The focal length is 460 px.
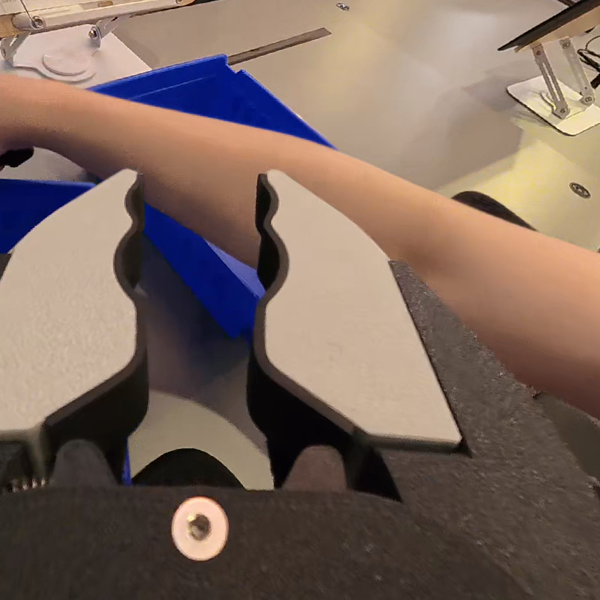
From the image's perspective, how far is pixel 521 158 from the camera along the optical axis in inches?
33.88

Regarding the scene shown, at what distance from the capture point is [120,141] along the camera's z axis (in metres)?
0.24

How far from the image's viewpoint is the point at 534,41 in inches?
37.45

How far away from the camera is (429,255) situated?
0.893 feet

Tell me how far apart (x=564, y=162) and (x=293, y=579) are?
1007mm

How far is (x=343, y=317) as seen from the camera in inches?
3.40

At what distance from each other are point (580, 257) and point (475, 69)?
0.97 metres

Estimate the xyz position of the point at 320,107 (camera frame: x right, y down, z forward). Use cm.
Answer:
(3.2, -31.5, 72.5)

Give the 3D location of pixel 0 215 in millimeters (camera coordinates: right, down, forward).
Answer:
(-235, -65, 319)

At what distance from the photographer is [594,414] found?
328mm

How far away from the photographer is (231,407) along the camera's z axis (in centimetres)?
42.8

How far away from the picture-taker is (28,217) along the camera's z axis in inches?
13.00

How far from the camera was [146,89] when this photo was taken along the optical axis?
18.37 inches

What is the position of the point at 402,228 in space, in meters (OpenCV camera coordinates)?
(0.053, -0.042, 0.266)
